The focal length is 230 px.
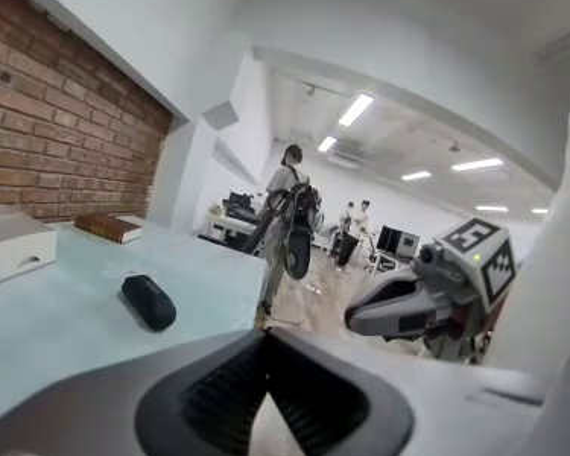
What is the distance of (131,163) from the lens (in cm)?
109.2

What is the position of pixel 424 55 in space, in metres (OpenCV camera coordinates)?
(1.156, -1.351, 1.452)

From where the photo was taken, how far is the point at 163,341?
35.3 cm

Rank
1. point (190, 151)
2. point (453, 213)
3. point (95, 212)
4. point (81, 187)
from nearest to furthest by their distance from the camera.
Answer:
point (81, 187) → point (95, 212) → point (190, 151) → point (453, 213)

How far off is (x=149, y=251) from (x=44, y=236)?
38.4 cm

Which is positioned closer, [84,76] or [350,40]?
[84,76]

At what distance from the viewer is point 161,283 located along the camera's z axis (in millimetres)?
552

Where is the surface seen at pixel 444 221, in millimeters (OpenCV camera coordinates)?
(3925, -145, 5173)

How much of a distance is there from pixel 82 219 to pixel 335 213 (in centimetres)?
489.5

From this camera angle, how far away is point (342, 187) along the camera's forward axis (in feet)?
16.826

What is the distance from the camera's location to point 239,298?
62.9 centimetres

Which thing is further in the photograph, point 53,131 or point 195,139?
point 195,139

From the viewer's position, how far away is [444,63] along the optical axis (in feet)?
4.803

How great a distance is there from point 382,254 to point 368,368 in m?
4.589

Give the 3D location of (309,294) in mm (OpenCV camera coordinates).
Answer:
(351, 934, 3203)

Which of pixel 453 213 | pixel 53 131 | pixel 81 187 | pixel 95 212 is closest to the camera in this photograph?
pixel 53 131

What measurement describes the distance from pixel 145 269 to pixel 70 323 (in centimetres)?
32.0

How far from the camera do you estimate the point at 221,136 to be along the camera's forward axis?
6.907 ft

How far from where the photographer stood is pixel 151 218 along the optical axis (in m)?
1.424

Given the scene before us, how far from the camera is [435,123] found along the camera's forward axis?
338.0 cm

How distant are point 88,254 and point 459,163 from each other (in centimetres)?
580.8

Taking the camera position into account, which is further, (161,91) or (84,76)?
(161,91)

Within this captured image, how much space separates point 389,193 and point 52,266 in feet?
18.641
